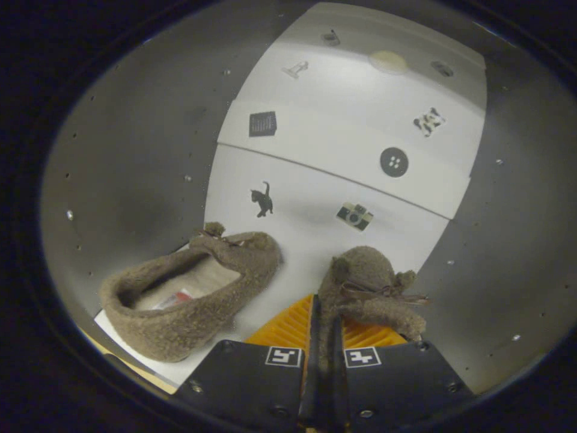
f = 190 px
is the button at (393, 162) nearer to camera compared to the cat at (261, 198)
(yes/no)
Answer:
Yes
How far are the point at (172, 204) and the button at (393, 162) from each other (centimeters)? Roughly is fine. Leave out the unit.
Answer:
26
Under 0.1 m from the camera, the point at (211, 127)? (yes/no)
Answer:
No
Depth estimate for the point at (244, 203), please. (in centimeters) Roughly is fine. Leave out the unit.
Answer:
25
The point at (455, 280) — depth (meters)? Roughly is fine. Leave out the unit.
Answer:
0.15
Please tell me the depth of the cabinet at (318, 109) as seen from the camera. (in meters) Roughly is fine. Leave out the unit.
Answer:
0.18
